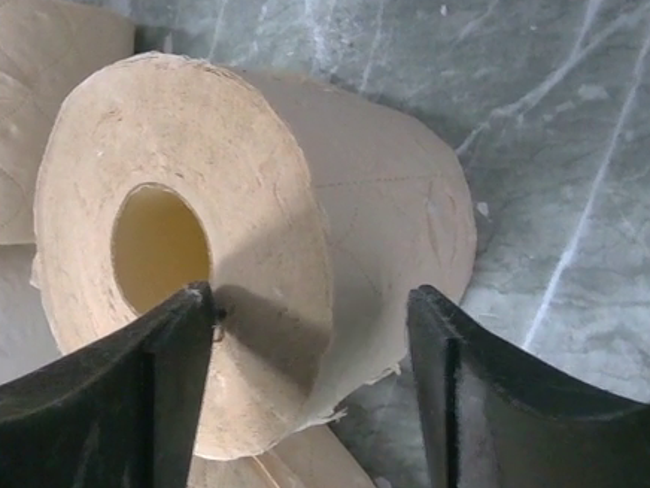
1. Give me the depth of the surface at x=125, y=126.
Roughly 16.0 cm.
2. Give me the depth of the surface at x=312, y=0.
Roughly 24.5 cm.
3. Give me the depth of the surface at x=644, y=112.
Roughly 18.4 cm.
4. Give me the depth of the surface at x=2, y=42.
Roughly 23.6 cm.
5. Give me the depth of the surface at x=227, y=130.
Roughly 14.2 cm.
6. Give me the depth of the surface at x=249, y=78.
Roughly 14.1 cm.
